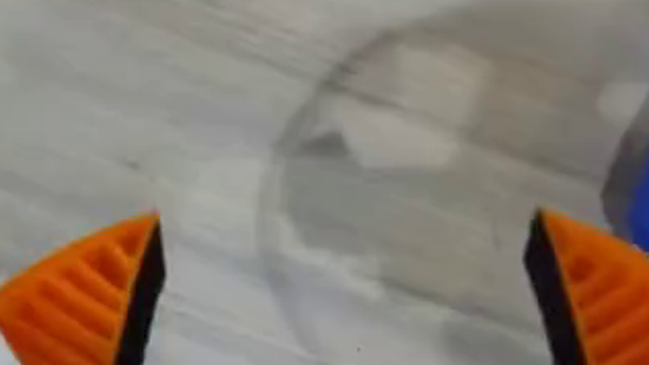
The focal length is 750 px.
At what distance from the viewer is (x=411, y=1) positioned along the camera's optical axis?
0.388m

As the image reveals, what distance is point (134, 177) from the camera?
0.418 meters

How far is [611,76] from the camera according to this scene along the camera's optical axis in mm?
384

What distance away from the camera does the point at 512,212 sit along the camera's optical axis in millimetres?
401

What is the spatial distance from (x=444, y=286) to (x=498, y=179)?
6.5 centimetres

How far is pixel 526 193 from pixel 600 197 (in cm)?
3.8

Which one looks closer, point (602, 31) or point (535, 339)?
point (602, 31)

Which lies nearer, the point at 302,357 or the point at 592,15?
the point at 592,15

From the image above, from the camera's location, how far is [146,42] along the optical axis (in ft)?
1.326

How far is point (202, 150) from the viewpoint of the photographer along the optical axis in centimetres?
41.1

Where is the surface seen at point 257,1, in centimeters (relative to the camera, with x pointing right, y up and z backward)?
(-3.5, 9.5, -39.5)

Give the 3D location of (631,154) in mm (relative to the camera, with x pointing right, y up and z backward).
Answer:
(160, 14, -390)

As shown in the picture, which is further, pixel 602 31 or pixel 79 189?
pixel 79 189

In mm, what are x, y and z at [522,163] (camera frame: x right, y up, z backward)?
(105, 10, -396)

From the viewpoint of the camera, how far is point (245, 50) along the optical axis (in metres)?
0.400

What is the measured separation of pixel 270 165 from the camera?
40.9 centimetres

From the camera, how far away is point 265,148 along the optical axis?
0.408 meters

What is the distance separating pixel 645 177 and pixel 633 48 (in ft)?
0.222

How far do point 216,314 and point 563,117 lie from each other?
0.218m

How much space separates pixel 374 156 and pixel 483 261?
8.2 cm

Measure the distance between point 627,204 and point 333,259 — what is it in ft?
0.521
